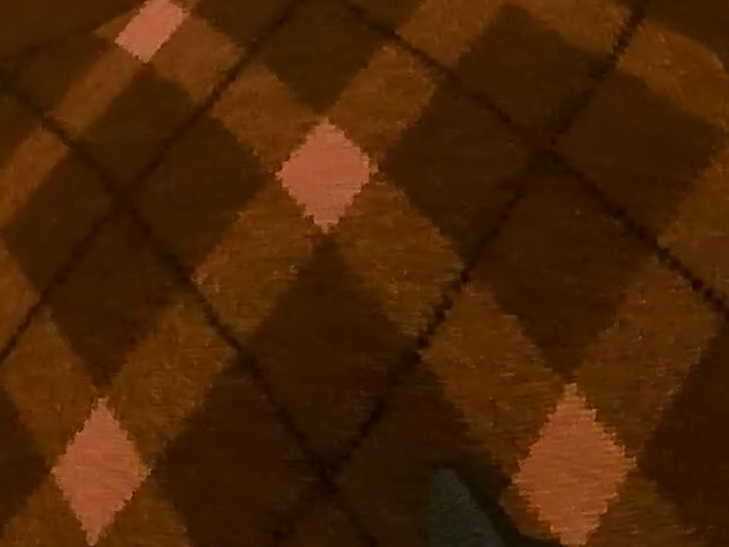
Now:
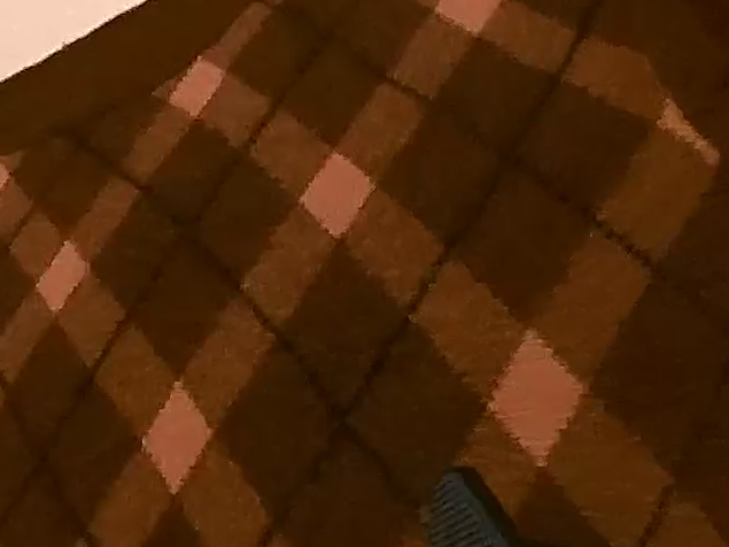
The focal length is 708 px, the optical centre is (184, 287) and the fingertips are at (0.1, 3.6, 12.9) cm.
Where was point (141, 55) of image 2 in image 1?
out of view
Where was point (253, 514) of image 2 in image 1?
out of view
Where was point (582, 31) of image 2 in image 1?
[637, 13]
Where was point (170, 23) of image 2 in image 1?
out of view
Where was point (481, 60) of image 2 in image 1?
[512, 30]
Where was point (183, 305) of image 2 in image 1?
[112, 292]
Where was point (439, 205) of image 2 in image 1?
[455, 203]
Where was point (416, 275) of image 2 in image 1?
[421, 289]
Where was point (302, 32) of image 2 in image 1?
out of view
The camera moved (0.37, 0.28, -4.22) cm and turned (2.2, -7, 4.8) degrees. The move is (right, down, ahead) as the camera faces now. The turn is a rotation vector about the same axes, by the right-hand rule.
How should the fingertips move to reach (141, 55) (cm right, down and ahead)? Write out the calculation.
Match in image 1: out of view, so can't triangulate
Estimated depth ≈ 25.5 cm
Right of the camera ≈ -1.6 cm
Down from the camera ≈ -8.7 cm
Offset = (right, down, depth) − fingertips = (-1.6, -8.7, 25.5) − (0.1, 3.6, 12.9) = (-1.7, -12.3, 12.6) cm
Is that point where the fingertips would close? no
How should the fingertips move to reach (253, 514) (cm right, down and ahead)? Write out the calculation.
Match in image 1: out of view, so can't triangulate
Estimated depth ≈ 15.1 cm
Right of the camera ≈ 1.5 cm
Down from the camera ≈ 5.0 cm
Offset = (right, down, depth) − fingertips = (1.5, 5.0, 15.1) − (0.1, 3.6, 12.9) = (1.4, 1.4, 2.2) cm
Is that point where the fingertips would close? no
